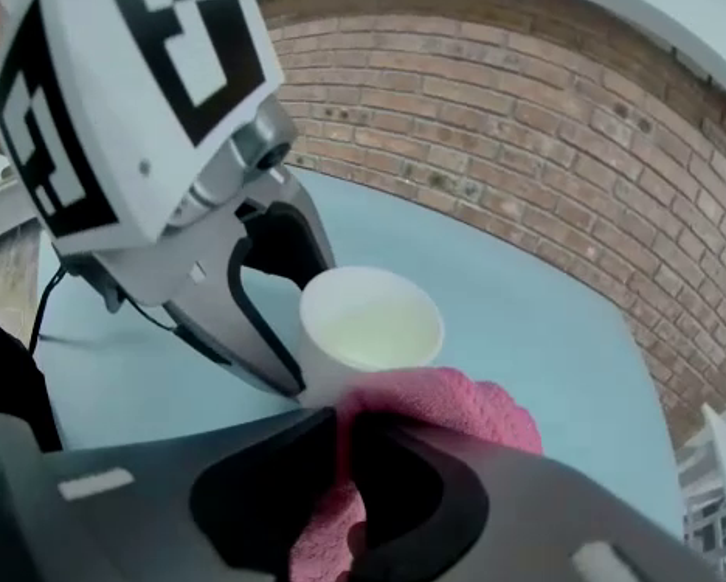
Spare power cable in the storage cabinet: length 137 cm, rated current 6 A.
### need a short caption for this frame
Two robot grippers with a cup and pink cloth

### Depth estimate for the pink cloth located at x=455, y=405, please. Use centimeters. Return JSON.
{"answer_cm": 8.8}

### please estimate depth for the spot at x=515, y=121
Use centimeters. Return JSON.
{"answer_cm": 43.6}

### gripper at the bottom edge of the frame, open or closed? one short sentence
It's closed on the pink cloth.

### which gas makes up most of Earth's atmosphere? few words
Nitrogen

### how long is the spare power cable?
137 cm

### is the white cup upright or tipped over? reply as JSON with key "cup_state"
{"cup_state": "upright"}

